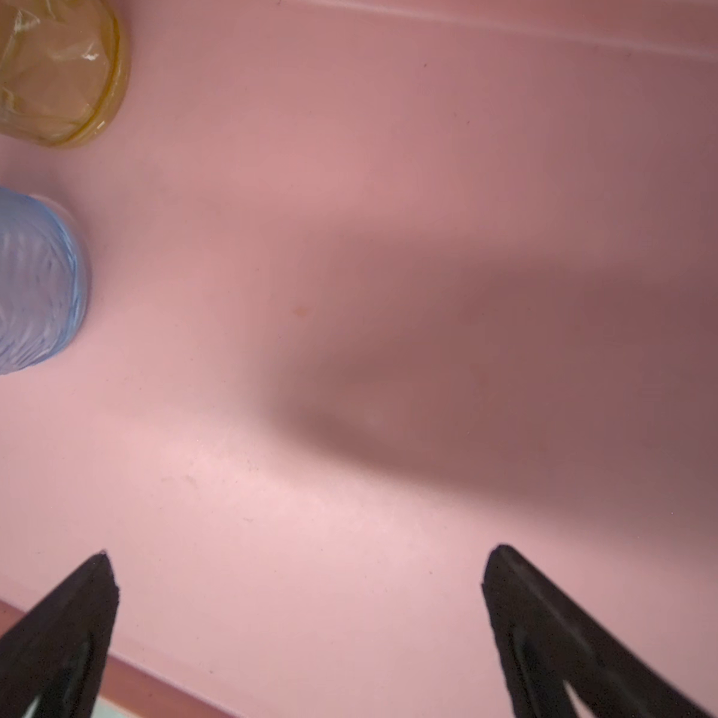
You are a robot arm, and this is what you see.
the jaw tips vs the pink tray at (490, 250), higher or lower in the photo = lower
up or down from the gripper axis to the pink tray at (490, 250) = up
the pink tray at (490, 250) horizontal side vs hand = right
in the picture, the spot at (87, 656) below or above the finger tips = below
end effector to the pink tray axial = 7.1 cm
